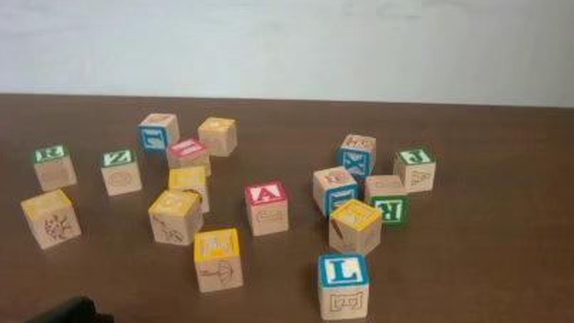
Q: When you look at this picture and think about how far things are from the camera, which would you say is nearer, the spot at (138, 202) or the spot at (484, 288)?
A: the spot at (484, 288)
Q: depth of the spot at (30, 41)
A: approximately 63.4 centimeters
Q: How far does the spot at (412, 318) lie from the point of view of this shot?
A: approximately 30.3 centimeters
